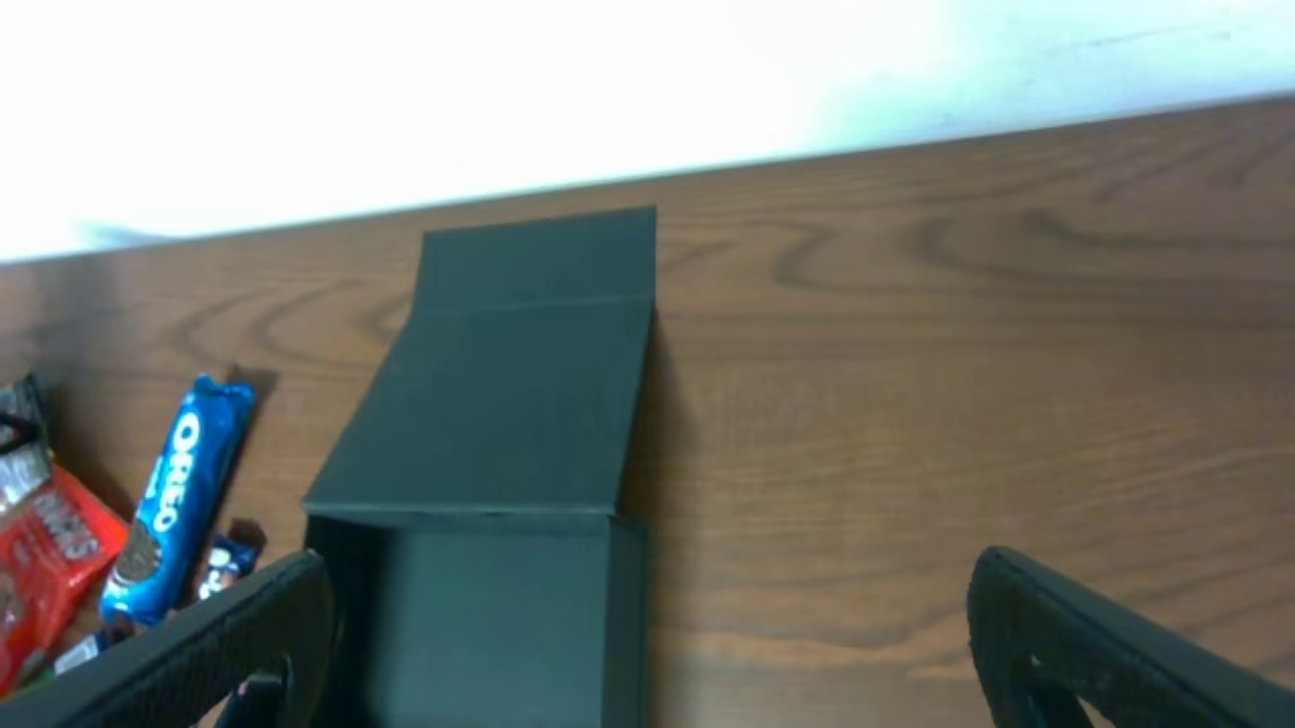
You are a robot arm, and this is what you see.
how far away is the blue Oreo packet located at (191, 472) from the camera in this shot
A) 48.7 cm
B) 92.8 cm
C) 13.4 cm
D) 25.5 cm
A)

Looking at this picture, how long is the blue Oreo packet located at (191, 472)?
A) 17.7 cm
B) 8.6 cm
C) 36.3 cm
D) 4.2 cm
A)

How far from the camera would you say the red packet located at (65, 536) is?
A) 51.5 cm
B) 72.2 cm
A)

